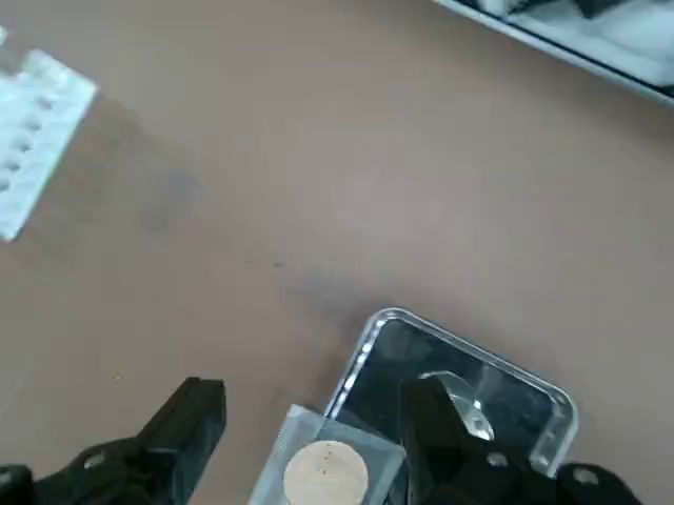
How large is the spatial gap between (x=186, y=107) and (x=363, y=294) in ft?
0.973

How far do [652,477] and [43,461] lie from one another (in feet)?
2.131

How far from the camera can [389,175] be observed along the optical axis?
1.374ft

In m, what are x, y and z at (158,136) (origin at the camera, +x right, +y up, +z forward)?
(-0.213, 0.142, 0.476)

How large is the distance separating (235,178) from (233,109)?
3.09 inches

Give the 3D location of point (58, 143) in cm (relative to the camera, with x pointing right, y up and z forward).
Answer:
(-34.8, 14.0, 49.8)

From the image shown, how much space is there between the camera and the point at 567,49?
389mm

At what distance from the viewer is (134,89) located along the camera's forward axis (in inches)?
19.09

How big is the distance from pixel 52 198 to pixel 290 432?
1.340 ft

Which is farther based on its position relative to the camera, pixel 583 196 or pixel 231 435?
pixel 231 435

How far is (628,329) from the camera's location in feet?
1.207

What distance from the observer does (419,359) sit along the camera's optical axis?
1.326 ft

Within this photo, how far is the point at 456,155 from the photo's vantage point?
406 millimetres

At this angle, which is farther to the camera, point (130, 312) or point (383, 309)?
point (130, 312)

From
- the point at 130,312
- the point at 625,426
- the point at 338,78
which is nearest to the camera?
the point at 625,426

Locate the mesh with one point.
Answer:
[328,471]

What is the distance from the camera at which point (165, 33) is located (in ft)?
1.574

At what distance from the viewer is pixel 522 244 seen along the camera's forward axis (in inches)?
15.34
